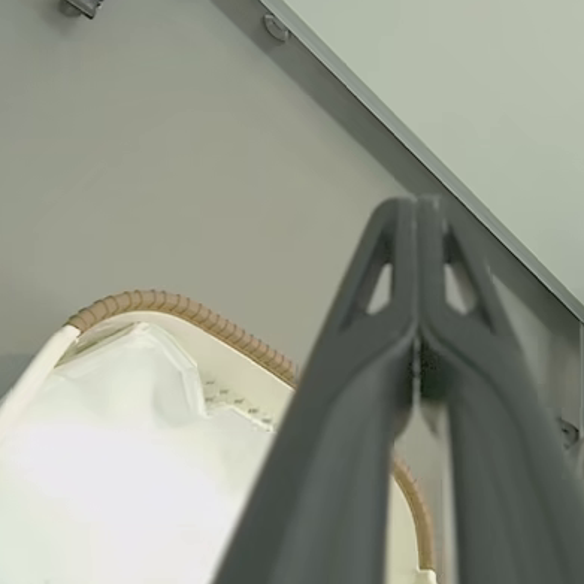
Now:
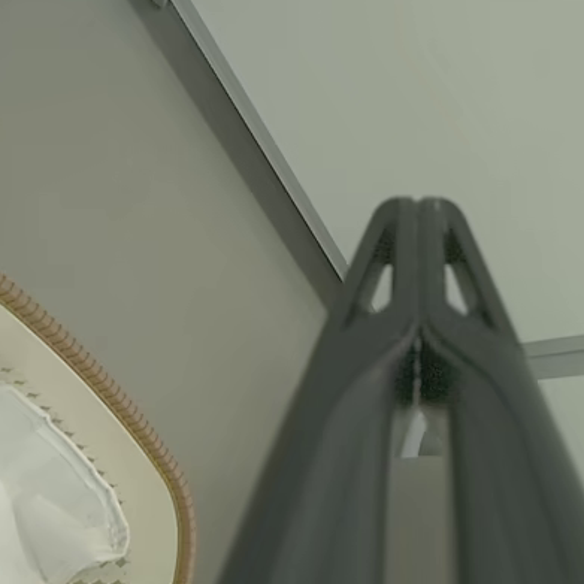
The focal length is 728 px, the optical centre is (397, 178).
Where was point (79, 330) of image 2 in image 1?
[281, 350]
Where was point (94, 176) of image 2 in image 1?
[261, 207]
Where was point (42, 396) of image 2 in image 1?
[258, 409]
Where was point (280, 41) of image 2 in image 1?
[397, 37]
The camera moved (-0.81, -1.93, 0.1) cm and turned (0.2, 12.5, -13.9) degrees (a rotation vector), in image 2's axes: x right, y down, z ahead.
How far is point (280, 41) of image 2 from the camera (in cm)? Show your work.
Match in image 1: (397, 37)
Lens distortion: small
Without the rotation = (397, 37) rotated by (-0.2, -12.5, 13.9) degrees = (272, 22)
Shift in y = 22 - 41 = -19 px
Pixels from centre = 22 - 178 = -156 px
Depth = (focal length * move down - pixels from centre * move ahead) / shift = (728 * (-1.93) - (-156) * 0.1) / (-19) = (-1405.04 - (-15.6)) / (-19) = -1389.44 / (-19) = 73.1 cm
